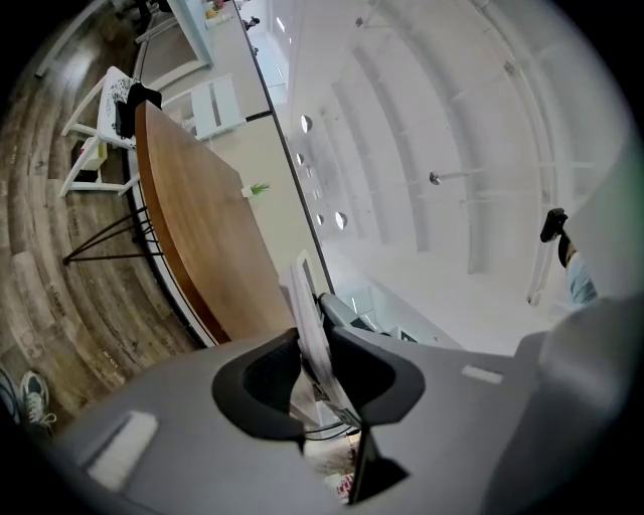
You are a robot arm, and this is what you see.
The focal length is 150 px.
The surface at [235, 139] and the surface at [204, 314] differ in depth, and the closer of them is the surface at [204, 314].
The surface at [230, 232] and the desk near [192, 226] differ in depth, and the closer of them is the desk near [192, 226].
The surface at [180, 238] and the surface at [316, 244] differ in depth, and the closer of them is the surface at [180, 238].
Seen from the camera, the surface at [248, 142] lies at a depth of 0.62 m.
